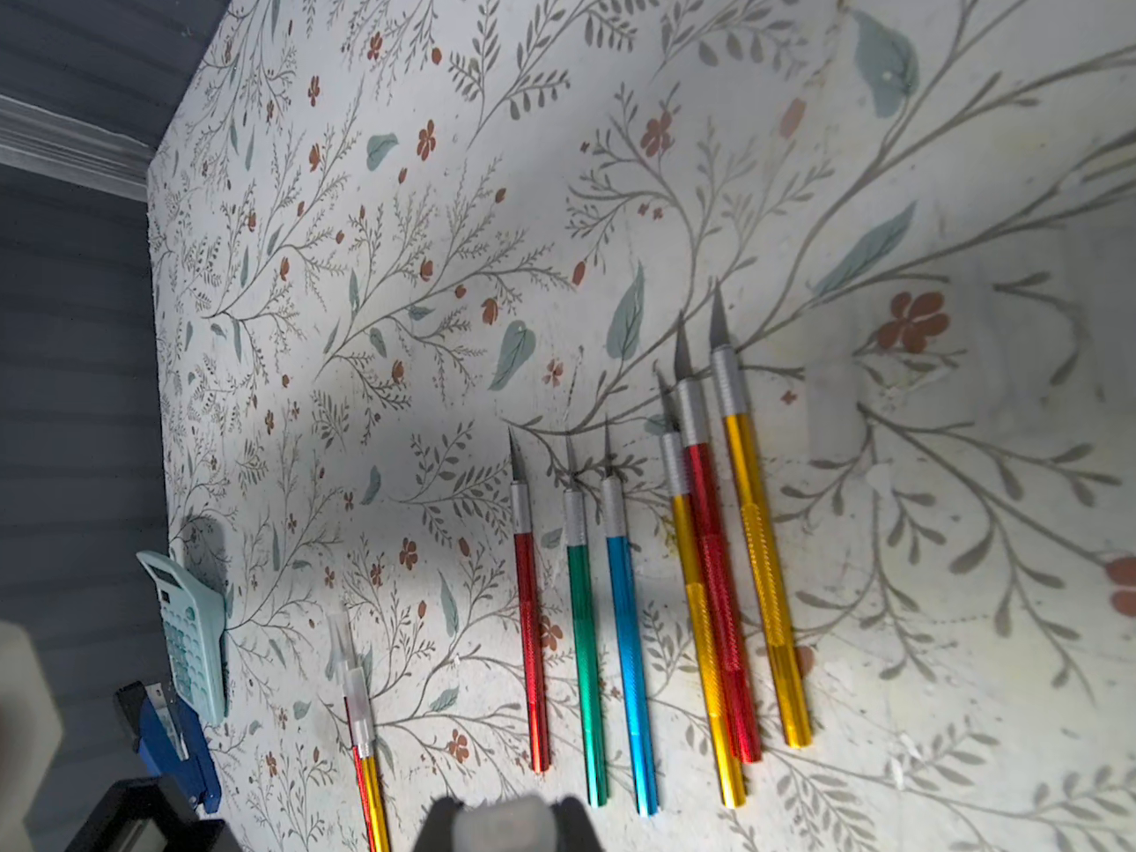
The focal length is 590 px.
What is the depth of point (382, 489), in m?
0.34
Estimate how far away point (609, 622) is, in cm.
22.7
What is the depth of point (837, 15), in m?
0.17
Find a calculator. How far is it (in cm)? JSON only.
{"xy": [186, 633], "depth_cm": 53.4}
